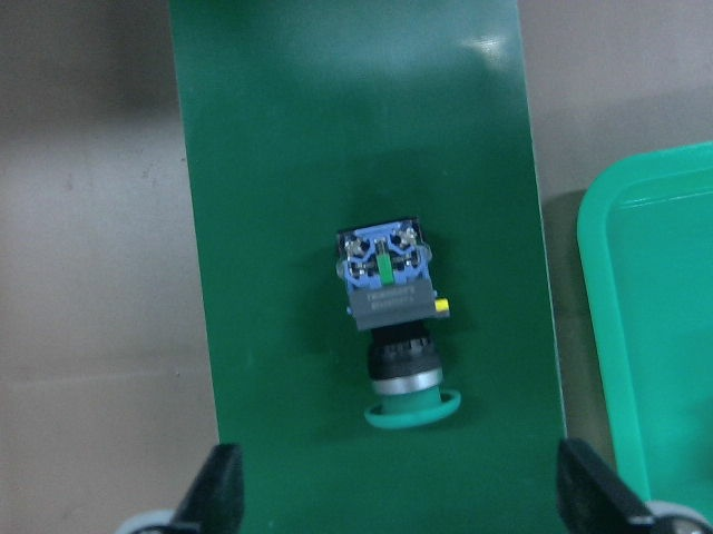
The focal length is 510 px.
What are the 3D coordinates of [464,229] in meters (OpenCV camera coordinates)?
(0.042, -0.014, 0.217)

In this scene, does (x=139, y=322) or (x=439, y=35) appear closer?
(x=439, y=35)

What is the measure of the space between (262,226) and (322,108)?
56 mm

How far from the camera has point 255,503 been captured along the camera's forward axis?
0.221m

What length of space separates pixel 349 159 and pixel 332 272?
4.8 cm

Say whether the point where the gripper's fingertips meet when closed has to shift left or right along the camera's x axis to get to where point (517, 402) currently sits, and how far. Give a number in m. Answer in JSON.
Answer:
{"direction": "right", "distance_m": 0.054}

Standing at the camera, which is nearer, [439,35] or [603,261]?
[439,35]

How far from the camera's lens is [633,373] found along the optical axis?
282mm

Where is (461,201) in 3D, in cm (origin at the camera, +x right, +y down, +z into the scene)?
(4.1, -2.6, 21.7)

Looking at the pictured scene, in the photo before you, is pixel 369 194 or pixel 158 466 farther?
pixel 158 466

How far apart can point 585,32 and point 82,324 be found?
1.079 feet

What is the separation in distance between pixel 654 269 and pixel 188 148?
0.811 ft

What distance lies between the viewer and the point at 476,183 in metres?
0.216

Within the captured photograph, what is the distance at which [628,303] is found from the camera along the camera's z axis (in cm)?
28.1

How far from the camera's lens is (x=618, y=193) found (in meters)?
0.253

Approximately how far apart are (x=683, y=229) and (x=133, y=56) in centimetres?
32.3

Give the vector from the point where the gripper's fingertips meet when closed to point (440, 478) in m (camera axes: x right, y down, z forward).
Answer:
(0.022, 0.032, 0.059)

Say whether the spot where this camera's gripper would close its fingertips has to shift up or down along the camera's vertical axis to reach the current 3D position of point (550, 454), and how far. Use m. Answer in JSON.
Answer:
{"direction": "down", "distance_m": 0.021}

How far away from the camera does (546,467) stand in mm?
217

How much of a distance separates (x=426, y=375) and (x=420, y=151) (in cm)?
9.2

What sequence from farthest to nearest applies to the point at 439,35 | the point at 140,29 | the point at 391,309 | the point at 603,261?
1. the point at 140,29
2. the point at 603,261
3. the point at 439,35
4. the point at 391,309

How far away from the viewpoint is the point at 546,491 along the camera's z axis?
0.217 meters

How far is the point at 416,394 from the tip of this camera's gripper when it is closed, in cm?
4.2

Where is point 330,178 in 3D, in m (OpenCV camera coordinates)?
(-0.014, -0.036, 0.219)

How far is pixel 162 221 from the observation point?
0.295m

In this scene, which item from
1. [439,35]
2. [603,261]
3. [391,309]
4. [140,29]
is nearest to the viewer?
[391,309]

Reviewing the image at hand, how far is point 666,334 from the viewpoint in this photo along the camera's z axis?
281 mm
